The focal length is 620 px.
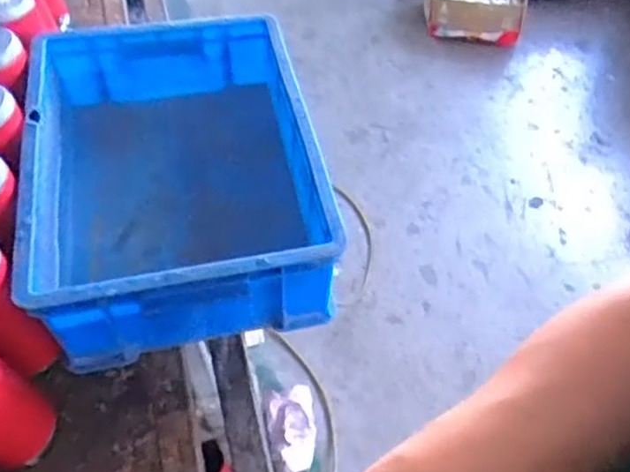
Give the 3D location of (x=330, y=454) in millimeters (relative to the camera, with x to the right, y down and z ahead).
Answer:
(37, 472, 1360)

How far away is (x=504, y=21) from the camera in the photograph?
214.6cm

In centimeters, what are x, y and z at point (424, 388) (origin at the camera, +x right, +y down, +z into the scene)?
(25.8, 35.7, 144.7)

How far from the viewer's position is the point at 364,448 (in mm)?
1366

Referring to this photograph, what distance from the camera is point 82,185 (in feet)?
2.420

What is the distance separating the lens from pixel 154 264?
711mm

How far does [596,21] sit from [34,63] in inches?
80.68

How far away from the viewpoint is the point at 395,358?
1.493 m

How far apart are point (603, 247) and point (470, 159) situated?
0.461m

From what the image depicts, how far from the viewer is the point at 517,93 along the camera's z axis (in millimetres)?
2010

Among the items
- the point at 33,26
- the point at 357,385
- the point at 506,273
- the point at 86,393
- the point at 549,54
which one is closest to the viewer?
the point at 86,393

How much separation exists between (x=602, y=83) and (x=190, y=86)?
67.17 inches

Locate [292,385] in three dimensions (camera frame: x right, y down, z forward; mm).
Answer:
(-49, 338, 1430)

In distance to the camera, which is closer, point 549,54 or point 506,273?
point 506,273

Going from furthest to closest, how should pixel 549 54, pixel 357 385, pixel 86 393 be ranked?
pixel 549 54 > pixel 357 385 > pixel 86 393

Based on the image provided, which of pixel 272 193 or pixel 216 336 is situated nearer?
pixel 216 336

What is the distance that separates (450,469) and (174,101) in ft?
2.061

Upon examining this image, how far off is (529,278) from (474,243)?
172 mm

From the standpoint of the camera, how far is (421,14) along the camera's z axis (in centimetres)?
216.4

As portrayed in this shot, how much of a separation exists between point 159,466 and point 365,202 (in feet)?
3.967

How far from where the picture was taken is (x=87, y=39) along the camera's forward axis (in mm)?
787

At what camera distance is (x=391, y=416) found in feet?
4.632

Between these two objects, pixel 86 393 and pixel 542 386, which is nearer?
pixel 542 386
